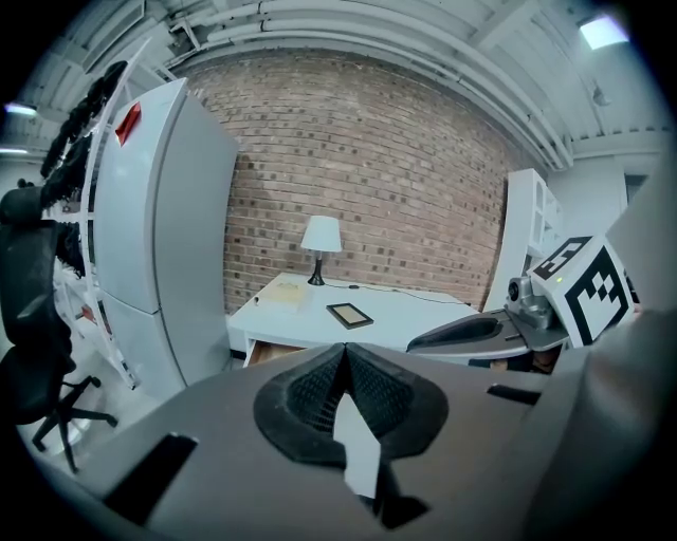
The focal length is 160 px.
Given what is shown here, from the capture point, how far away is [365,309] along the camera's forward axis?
2.166 ft

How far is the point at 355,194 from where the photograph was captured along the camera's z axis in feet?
3.04

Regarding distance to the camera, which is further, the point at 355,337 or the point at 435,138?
the point at 435,138

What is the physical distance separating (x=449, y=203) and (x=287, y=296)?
4.020 ft

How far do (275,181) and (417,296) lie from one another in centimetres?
112.5

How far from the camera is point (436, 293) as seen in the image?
1067 millimetres

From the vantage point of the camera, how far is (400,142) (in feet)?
2.85

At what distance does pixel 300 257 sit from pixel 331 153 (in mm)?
671

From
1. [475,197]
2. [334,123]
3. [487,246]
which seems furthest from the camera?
[487,246]

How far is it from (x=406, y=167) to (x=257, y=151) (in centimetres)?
96.0

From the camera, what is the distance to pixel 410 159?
900 mm

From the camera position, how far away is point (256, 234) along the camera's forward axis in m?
0.91

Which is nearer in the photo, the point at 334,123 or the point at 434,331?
the point at 434,331

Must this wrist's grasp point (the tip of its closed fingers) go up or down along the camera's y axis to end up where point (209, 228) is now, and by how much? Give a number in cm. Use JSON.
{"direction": "up", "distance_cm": 25.8}

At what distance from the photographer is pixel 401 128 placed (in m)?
0.84

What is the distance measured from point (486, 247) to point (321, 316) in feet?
4.93

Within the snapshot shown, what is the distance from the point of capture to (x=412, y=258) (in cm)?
105.6

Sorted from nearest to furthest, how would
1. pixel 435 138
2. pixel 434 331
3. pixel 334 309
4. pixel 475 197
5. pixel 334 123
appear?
pixel 434 331, pixel 334 309, pixel 334 123, pixel 435 138, pixel 475 197

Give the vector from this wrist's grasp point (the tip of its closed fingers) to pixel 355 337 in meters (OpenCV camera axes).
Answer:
(0.038, 0.155, 0.348)

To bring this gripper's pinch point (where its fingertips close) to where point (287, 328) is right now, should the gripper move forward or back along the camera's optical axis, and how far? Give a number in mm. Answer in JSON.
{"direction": "forward", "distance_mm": 336}

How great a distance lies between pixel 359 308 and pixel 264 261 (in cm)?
66.2

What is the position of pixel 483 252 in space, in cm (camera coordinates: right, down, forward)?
(125.2, -14.4, 112.2)

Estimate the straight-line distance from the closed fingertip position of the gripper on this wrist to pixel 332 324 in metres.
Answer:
0.42

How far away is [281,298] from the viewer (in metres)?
0.53

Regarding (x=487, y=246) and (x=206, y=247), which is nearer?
(x=206, y=247)

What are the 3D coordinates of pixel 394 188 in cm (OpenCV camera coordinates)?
(34.2, -51.5, 93.8)

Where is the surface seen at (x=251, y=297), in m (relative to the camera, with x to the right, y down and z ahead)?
(-0.604, 0.196, 0.990)
